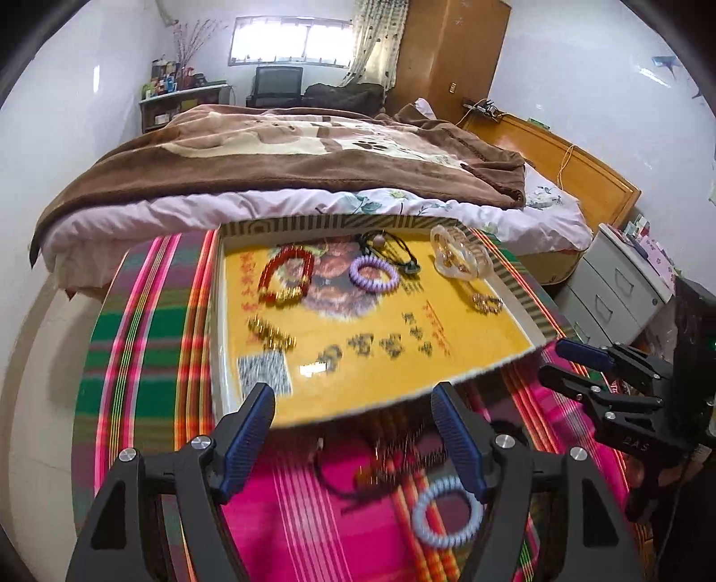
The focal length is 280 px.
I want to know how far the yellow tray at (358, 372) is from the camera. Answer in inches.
Roughly 8.3 in from the viewpoint.
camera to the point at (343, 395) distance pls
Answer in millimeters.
That's 197 mm.
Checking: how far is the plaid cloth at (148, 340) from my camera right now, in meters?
Looks like 0.192 m.
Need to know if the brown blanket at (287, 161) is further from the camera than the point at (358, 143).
no
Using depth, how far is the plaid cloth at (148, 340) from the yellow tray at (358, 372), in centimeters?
My estimate is 18.8 cm.
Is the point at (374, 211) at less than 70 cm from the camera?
yes
